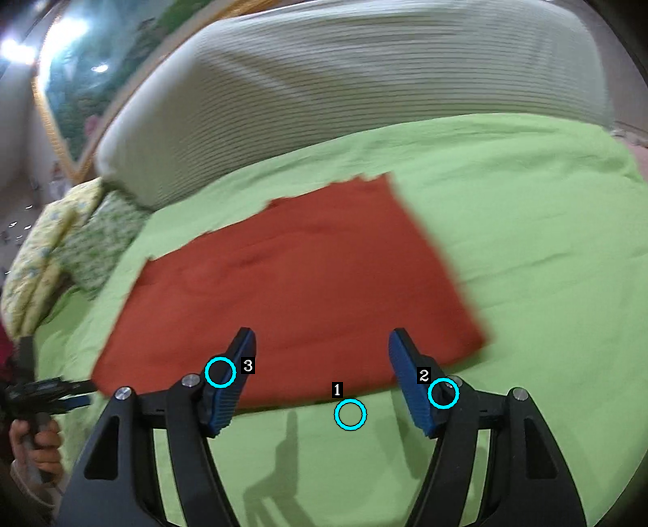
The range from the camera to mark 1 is 143 millimeters.
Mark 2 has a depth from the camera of 70 millimeters.
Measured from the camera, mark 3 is 81 millimeters away.
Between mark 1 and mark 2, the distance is 92 millimeters.
